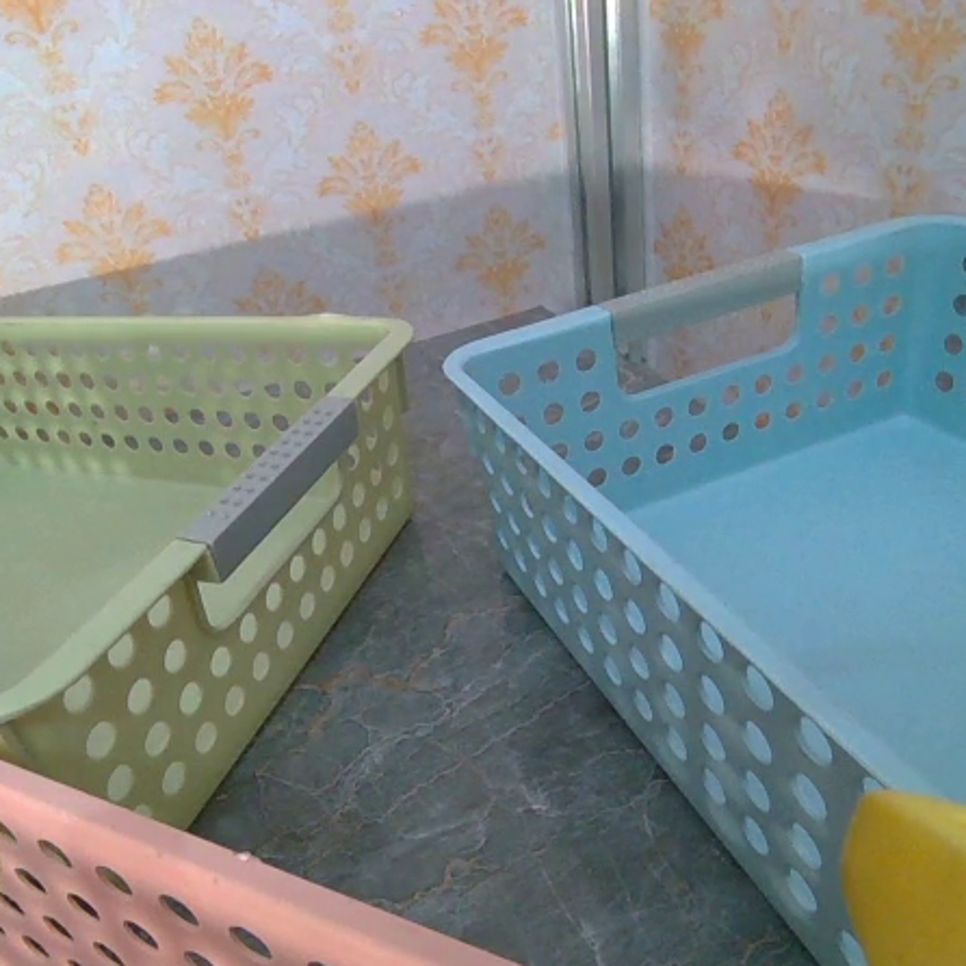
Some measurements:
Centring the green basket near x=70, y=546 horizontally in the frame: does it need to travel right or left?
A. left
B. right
B.

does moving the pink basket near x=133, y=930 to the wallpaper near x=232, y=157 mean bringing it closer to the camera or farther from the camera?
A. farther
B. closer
A.

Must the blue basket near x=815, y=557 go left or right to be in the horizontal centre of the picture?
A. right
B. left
B.

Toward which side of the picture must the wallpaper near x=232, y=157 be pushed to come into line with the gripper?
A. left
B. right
B.

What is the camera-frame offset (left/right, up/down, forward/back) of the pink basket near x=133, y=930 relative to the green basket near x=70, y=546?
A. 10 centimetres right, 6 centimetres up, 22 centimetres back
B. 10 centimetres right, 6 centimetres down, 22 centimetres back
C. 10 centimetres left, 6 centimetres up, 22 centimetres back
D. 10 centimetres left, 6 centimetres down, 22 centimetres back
B.

